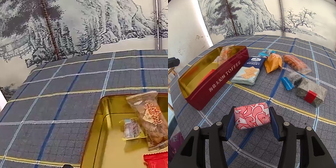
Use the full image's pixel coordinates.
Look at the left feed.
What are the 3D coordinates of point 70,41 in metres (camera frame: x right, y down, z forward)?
(-0.073, -0.209, 0.773)

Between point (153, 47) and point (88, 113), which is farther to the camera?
point (153, 47)

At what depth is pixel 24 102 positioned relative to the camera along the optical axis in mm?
484

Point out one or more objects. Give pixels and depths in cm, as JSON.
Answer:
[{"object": "red toffee tin", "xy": [87, 155], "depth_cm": 21.0}, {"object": "small wrapped sweet", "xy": [131, 129], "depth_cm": 25.2}]

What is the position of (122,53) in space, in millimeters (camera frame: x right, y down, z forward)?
(143, -120, 608)

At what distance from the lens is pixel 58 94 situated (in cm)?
46.1

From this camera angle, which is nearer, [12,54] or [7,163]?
[7,163]

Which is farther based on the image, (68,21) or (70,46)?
(70,46)

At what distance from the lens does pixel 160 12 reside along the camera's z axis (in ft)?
2.037

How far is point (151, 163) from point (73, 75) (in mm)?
393

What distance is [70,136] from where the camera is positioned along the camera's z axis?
0.307 meters

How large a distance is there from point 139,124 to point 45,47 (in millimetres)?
676

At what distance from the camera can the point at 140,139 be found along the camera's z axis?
25.1cm

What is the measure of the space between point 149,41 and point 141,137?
585 millimetres

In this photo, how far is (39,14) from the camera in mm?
712

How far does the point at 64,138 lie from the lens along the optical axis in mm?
306

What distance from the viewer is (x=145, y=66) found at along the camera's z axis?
18.90 inches

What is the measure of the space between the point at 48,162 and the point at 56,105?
0.173 metres
